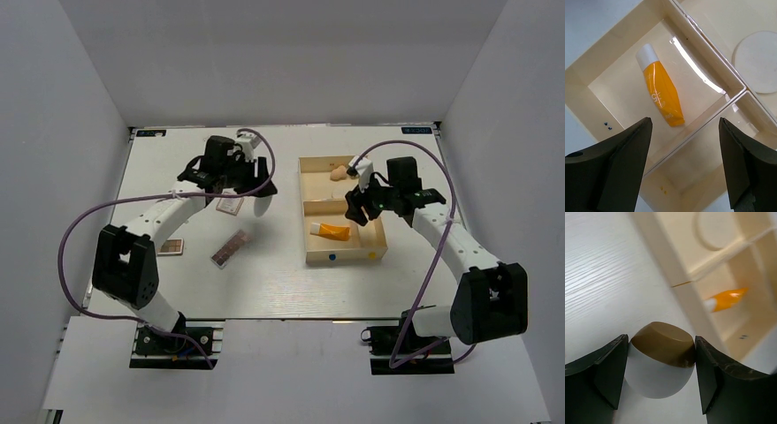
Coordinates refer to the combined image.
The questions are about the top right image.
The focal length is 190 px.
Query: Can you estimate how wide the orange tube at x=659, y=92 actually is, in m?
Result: Around 0.033 m across.
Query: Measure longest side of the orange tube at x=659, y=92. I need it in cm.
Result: 11.4 cm.
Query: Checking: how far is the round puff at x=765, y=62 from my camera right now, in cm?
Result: It's about 25.5 cm away.
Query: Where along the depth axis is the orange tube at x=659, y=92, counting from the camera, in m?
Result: Roughly 0.239 m.
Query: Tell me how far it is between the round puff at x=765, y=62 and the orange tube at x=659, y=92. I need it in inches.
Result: Around 5.9 in, point to point.
